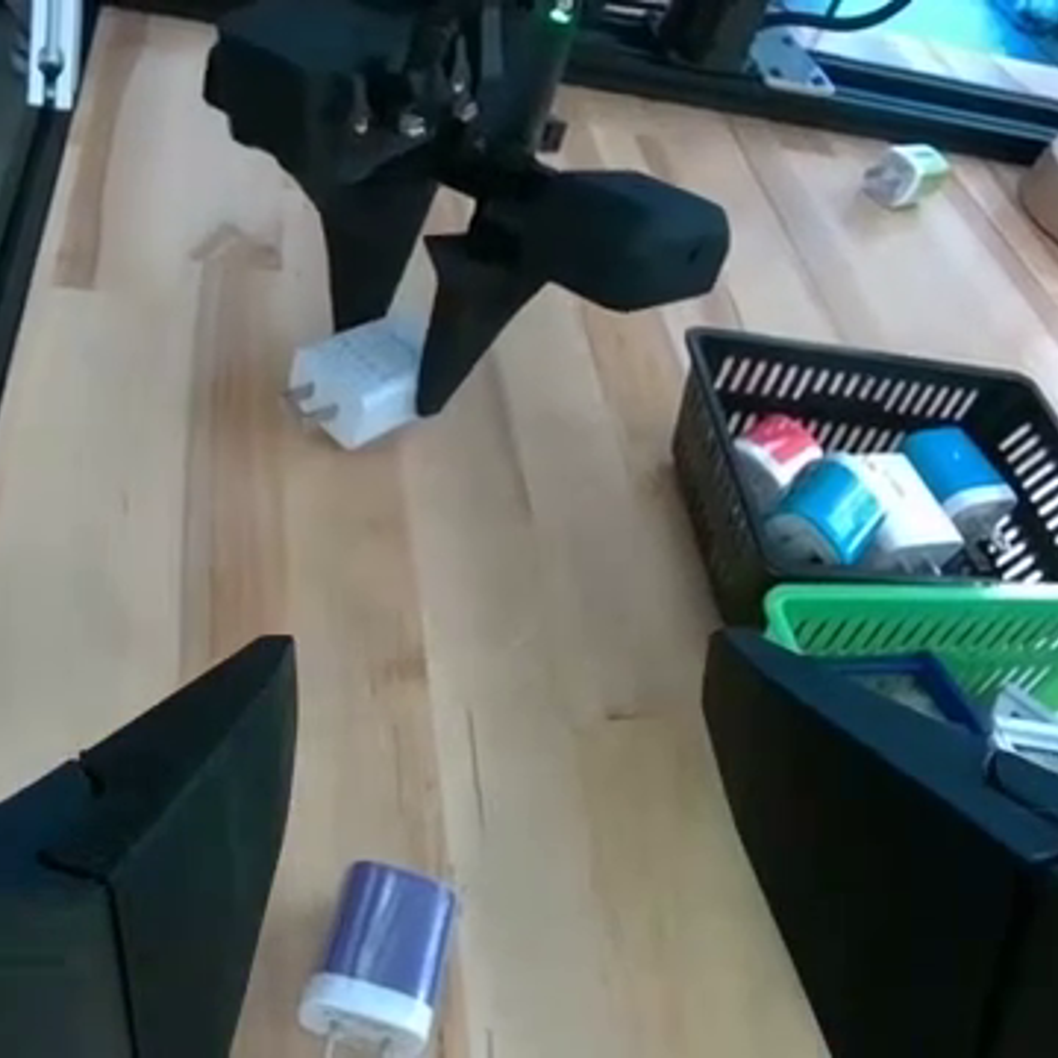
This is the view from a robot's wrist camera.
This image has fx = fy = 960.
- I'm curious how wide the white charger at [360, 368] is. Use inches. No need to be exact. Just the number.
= 2
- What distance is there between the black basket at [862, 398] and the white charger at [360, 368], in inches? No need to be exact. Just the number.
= 8
